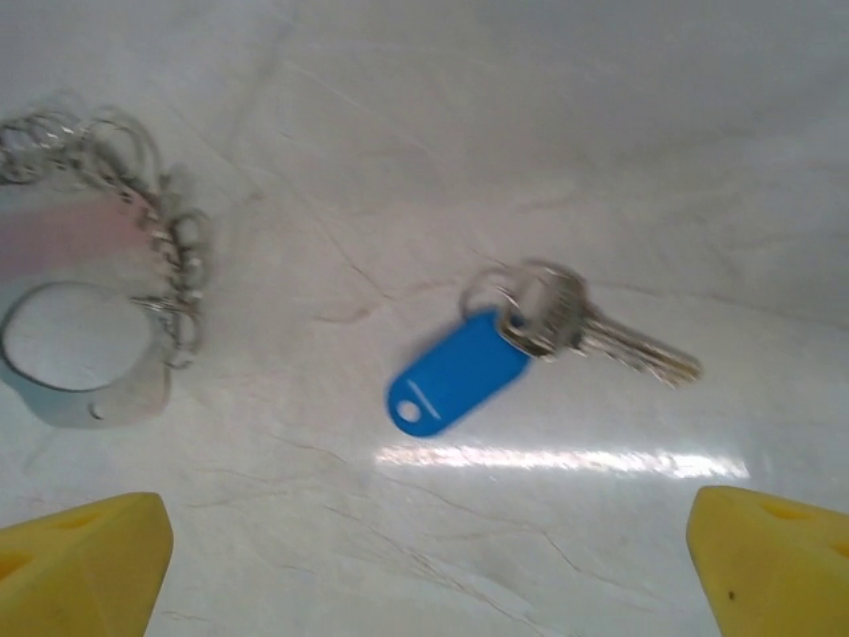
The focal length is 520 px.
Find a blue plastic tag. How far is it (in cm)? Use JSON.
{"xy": [472, 361], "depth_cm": 15.0}
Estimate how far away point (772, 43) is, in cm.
11.0
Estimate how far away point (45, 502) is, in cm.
28.3
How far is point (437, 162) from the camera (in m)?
0.15
